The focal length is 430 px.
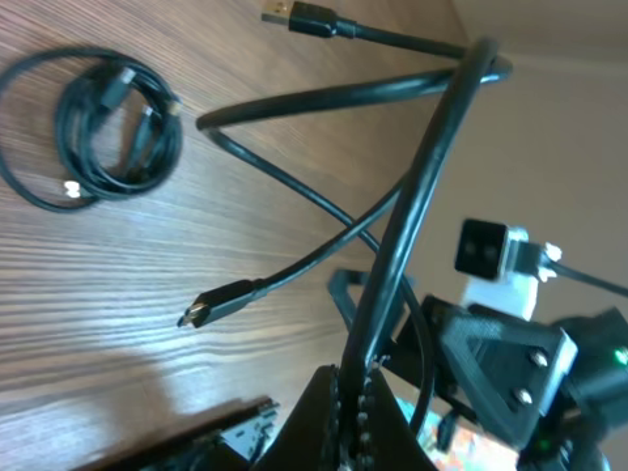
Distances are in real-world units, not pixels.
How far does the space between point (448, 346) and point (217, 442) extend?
0.414 meters

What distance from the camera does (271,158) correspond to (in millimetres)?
496

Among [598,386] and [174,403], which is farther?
[174,403]

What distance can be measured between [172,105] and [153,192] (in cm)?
8.0

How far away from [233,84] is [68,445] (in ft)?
1.188

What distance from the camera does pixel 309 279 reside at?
63.4 cm

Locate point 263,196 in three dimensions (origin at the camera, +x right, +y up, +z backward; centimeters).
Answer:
(-5.8, 4.5, -50.4)

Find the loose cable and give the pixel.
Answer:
[419,196]

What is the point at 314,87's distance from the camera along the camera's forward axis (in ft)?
1.702

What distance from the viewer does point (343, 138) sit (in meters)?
0.600

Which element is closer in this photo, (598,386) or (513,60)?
(598,386)

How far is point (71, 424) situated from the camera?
38.7 cm

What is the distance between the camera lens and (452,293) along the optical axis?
894mm

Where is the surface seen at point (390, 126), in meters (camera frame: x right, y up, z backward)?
(0.129, 0.182, -0.700)

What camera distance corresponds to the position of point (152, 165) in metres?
0.363

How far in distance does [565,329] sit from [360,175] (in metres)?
0.420

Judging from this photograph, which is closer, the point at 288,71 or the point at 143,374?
the point at 143,374

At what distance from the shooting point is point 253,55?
43.0 cm
